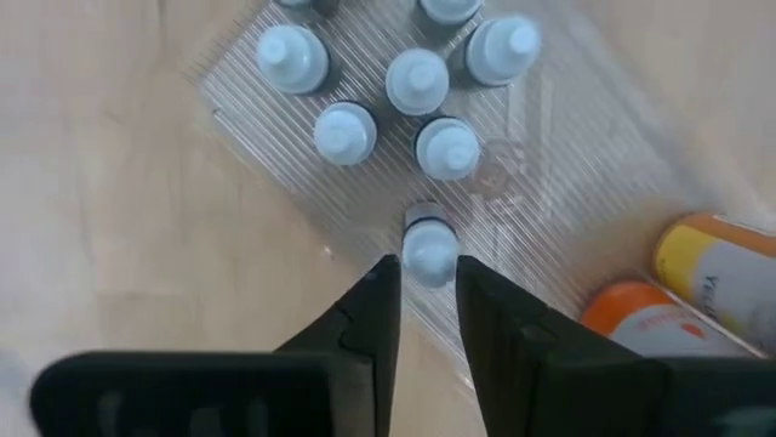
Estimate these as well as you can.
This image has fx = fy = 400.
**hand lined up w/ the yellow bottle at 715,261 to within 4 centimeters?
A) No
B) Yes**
A

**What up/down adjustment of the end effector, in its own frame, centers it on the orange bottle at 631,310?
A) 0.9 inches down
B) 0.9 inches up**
A

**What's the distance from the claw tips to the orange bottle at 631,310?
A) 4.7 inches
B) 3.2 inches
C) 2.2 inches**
B

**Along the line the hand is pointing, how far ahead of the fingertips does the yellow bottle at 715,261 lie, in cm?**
1.7 centimeters

